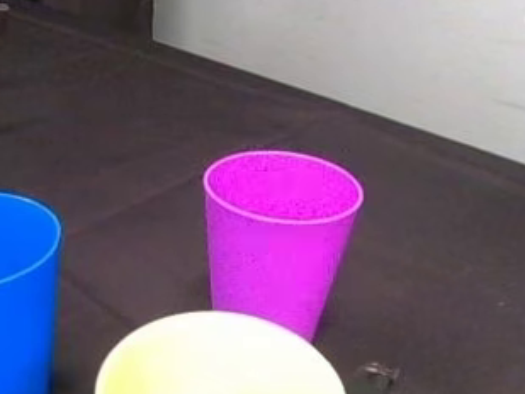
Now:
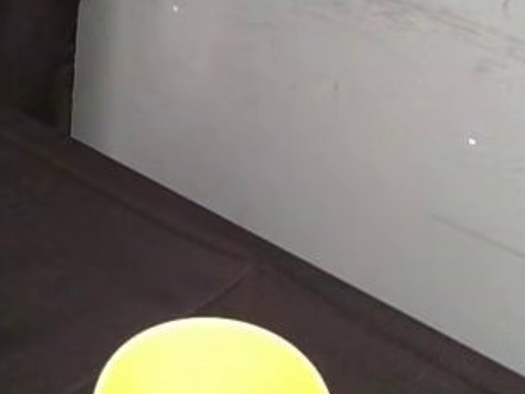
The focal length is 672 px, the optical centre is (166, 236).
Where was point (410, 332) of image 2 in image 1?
[465, 152]
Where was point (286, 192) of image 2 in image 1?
[354, 99]
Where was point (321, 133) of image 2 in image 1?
[385, 36]
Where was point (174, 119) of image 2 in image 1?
[246, 45]
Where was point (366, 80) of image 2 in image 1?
out of view
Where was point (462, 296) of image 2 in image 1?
out of view
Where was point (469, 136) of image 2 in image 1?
out of view
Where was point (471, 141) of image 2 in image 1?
out of view
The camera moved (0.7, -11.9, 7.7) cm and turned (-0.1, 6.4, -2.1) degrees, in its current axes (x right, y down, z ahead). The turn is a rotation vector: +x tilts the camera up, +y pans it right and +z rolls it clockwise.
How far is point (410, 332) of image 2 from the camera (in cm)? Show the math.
Match in image 1: (465, 152)
Lens distortion: small
With the camera's turn undone = (465, 152) rotated by (0.1, -6.4, 2.1) degrees = (382, 164)
Disparity in y = 164 − 332 = -168 px
Pixels from centre = 164 − 236 = -72 px
Depth = (focal length × move down − pixels from centre × move ahead) / disparity = (672 × (-11.9) − (-72) × 7.7) / (-168) = (-7996.8 − (-554.4)) / (-168) = -7442.4 / (-168) = 44.3 cm
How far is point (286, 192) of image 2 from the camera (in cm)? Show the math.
Match in image 1: (354, 99)
Lens distortion: small
With the camera's turn undone = (354, 99) rotated by (0.1, -6.4, 2.1) degrees = (280, 107)
Disparity in y = 107 − 192 = -85 px
Pixels from centre = 107 − 236 = -129 px
Depth = (focal length × move down − pixels from centre × move ahead) / disparity = (672 × (-11.9) − (-129) × 7.7) / (-85) = (-7996.8 − (-993.3)) / (-85) = -7003.5 / (-85) = 82.4 cm
